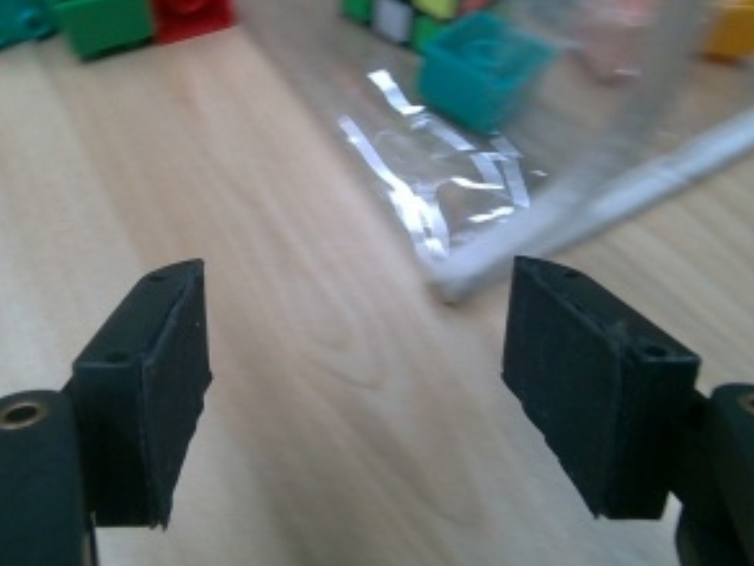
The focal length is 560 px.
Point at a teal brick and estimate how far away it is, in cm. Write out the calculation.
Position in the image: (478, 68)
Endpoints: (447, 113), (505, 21)
Size in pixels = sqrt((505 - 447)^2 + (113 - 21)^2) = 109 px
Actual size ≈ 3.6 cm
Distance = focal length * actual size / size in pixels = 560 * 3.6 / 109 = 18.5 cm
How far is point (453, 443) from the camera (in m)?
0.132
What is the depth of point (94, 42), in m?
0.202
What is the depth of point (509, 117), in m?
0.191
